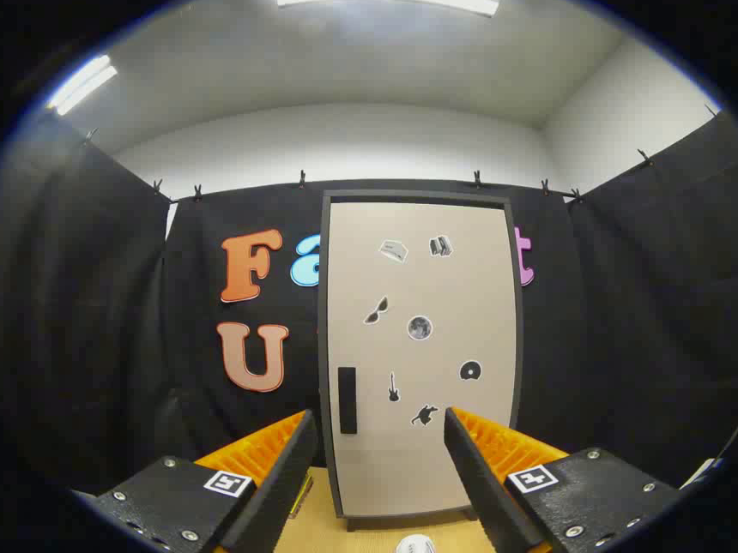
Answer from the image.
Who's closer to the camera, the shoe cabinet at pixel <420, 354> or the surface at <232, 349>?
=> the shoe cabinet at pixel <420, 354>
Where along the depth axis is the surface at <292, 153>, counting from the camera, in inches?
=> 62.3 inches
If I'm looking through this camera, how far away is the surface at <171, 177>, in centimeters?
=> 155.8 centimeters
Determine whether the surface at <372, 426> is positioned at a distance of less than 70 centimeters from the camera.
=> yes
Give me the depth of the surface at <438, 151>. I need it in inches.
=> 63.2 inches
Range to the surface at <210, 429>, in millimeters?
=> 826 millimeters
